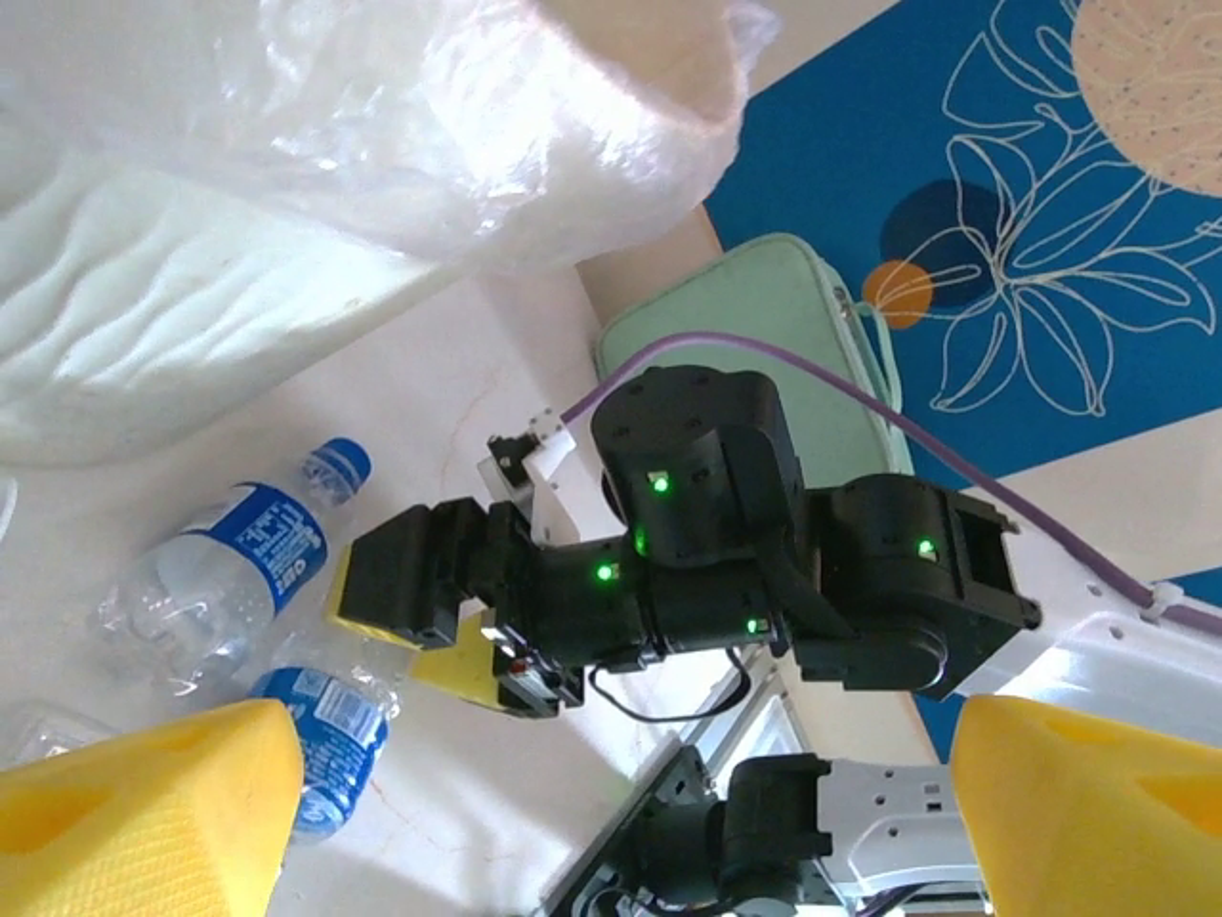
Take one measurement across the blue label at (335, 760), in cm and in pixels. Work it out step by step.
True size: about 6.1 cm
Opposite edges: (307, 670), (351, 812)
Size in pixels = sqrt((351 - 307)^2 + (812 - 670)^2) = 149 px
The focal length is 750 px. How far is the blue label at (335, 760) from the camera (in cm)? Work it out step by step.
Distance from the camera = focal length * true size / size in pixels = 750 * 6.1 / 149 = 30.7 cm
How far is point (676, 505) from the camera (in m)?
0.275
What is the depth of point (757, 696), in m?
0.747
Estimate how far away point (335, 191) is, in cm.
15.6
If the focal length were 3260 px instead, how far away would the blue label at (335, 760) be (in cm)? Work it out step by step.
Distance from the camera = focal length * true size / size in pixels = 3260 * 6.1 / 149 = 133.5 cm
